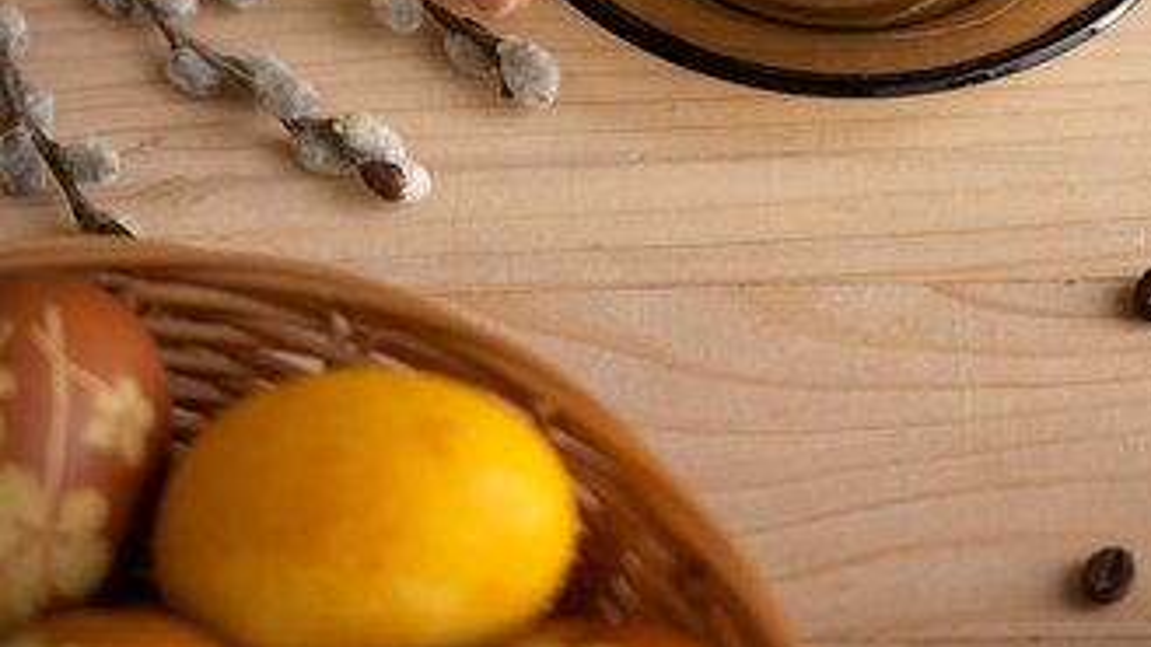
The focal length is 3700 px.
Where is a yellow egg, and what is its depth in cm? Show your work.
Pixel: (362, 526)
Edges: (155, 554), (575, 501)
Size in the image = √((575 − 155)² + (554 − 501)²) = 423 px
Real size ≈ 5.8 cm
Depth = focal length × real size / size in the image = 3700 × 5.8 / 423 = 50.7 cm
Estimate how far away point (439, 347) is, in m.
0.527
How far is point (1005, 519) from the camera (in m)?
0.564
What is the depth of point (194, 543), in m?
0.507
